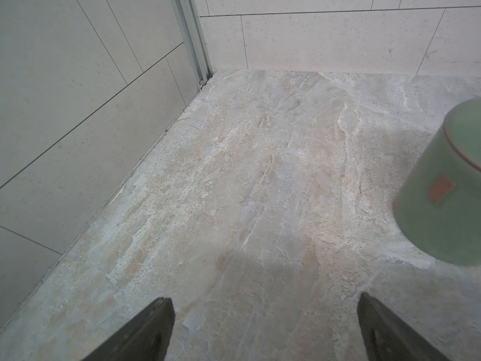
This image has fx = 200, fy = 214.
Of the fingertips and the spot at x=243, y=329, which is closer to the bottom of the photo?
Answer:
The spot at x=243, y=329 is closer to the bottom edge than the fingertips.
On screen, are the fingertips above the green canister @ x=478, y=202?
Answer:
No.
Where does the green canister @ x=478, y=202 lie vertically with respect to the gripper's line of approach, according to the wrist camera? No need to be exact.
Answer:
Just 32 millimeters up.
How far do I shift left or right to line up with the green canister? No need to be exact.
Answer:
Approximately 114 millimeters to the right.
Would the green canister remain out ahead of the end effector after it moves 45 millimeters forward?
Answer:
No
